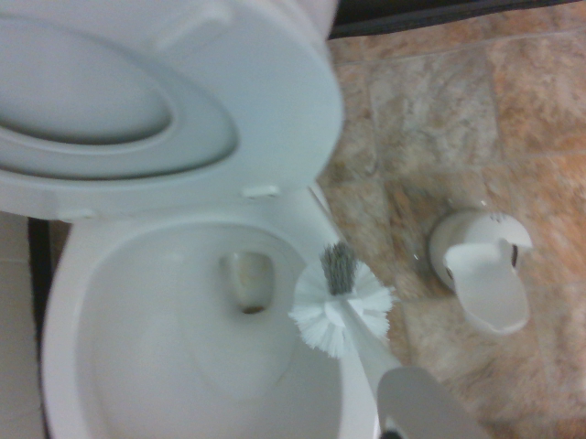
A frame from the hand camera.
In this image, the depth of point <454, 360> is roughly 787 millimetres.
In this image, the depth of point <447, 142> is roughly 809 millimetres.
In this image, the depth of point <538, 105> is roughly 800 millimetres.
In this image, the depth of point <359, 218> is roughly 811 millimetres.
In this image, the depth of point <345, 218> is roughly 815 millimetres.
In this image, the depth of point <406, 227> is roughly 804 millimetres.
